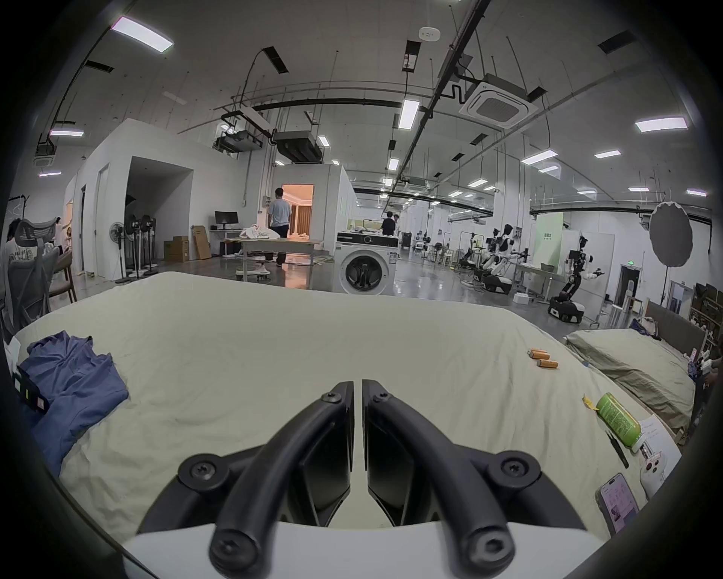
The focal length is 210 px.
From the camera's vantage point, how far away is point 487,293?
4.08 meters

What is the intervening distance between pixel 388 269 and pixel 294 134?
5234 mm

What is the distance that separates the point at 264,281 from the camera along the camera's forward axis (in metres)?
3.24

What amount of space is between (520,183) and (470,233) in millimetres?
2663

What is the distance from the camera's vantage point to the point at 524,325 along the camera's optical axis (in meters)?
0.75

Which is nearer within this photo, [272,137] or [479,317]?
[479,317]

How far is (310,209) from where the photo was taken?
21.787ft

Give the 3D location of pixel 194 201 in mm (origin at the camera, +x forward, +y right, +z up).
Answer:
(4070, -4275, 2254)

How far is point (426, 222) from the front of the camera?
7554 mm

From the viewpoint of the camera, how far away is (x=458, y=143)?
21.473ft

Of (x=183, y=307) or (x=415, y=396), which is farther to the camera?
(x=183, y=307)

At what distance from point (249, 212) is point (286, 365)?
695.1cm

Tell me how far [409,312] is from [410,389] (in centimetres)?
44.1

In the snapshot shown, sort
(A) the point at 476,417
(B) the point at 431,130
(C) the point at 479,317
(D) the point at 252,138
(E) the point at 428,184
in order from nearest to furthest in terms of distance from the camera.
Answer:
1. (A) the point at 476,417
2. (C) the point at 479,317
3. (D) the point at 252,138
4. (B) the point at 431,130
5. (E) the point at 428,184

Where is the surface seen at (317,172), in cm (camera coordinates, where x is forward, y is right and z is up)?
(626.5, -146.3, 384.7)

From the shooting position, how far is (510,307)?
324.4 centimetres

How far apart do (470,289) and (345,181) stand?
5.41 metres

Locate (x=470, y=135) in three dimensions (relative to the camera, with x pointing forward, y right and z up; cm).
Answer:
(587.2, 400.6, 570.9)

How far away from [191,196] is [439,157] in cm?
880.6

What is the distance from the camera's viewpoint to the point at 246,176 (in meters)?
5.58

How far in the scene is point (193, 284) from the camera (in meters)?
0.82

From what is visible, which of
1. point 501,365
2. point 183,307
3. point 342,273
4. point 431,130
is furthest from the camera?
point 431,130

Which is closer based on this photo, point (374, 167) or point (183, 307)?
point (183, 307)
